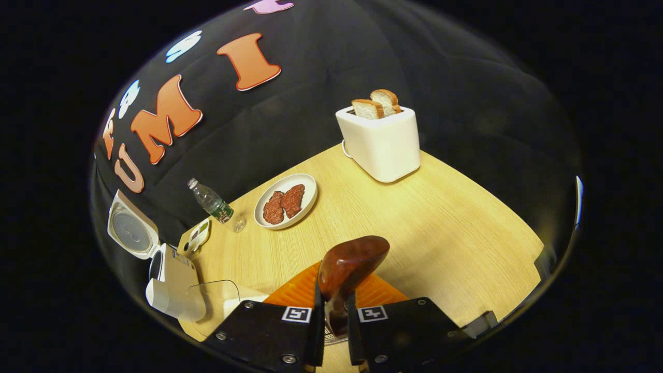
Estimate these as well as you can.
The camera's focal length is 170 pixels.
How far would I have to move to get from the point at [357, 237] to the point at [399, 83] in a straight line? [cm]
68.6 centimeters.
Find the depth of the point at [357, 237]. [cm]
29.6 centimeters.
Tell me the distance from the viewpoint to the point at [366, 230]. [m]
0.299 meters.
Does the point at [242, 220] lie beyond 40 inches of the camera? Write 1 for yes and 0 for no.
0
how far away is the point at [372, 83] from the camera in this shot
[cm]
50.8 centimeters.
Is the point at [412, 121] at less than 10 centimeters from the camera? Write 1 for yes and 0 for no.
0
